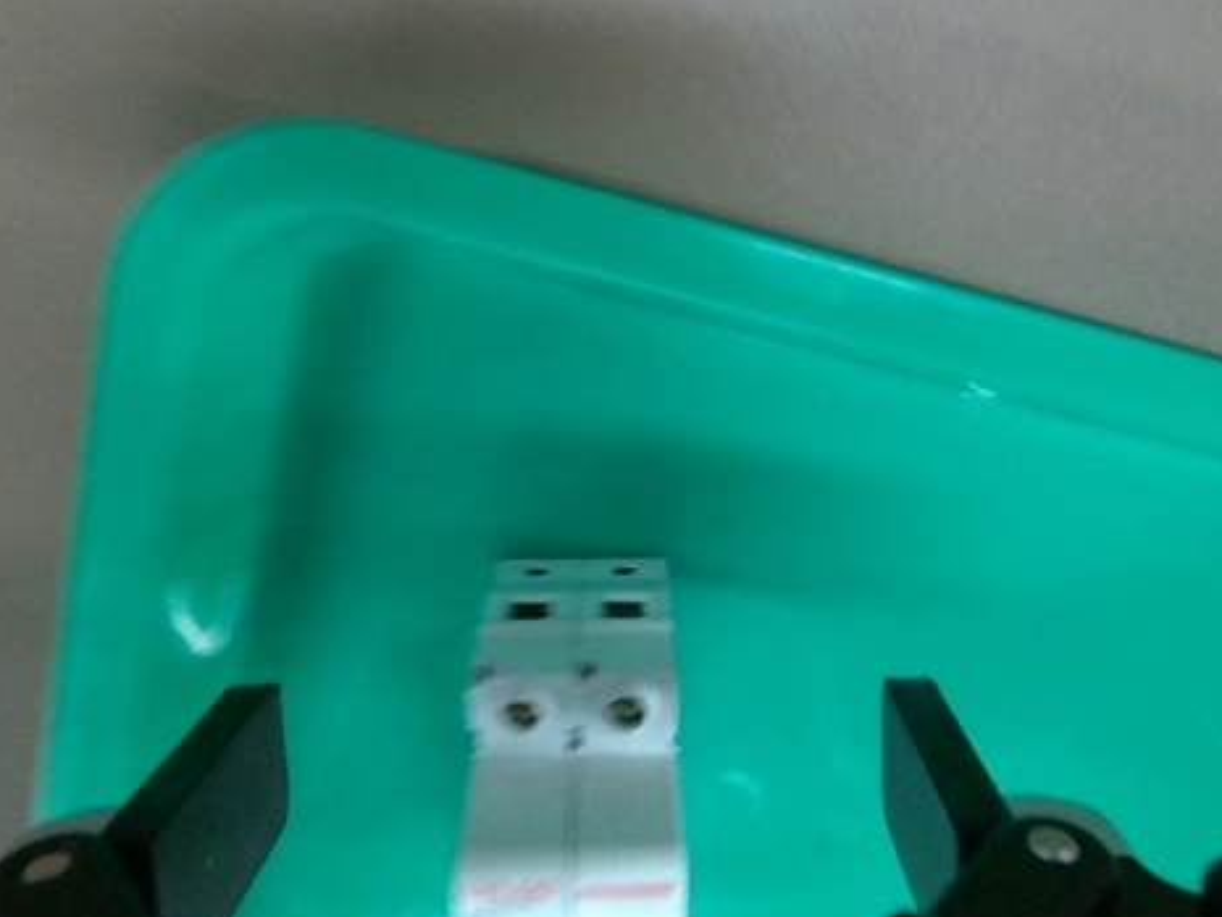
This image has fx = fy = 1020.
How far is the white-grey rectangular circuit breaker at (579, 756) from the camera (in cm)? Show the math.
Physical span ≈ 3.3 cm
Opposite edges: (474, 756), (676, 756)
Apparent span = 676 − 474 = 202 px
Distance from the camera = focal length × physical span ÷ apparent span = 1020 × 3.3 ÷ 202 = 16.7 cm
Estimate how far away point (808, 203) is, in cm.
18.6
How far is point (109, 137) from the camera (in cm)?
17.9
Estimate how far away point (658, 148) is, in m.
0.18
